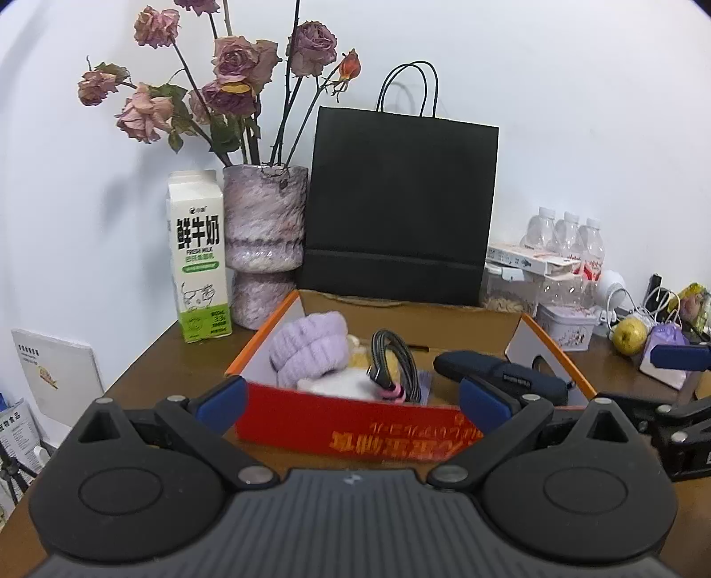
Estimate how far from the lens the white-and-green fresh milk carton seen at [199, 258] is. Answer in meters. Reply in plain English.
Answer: The range from the camera to the white-and-green fresh milk carton seen at [199, 258] is 0.399 m.
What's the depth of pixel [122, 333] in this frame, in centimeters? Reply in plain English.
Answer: Pixel [122, 333] appears at a camera distance of 60.8 cm.
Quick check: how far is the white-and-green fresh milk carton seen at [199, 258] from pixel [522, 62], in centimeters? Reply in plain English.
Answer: In the real scene, the white-and-green fresh milk carton seen at [199, 258] and pixel [522, 62] are separated by 64.3 cm, point to point.
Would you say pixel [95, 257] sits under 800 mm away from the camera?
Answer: Yes
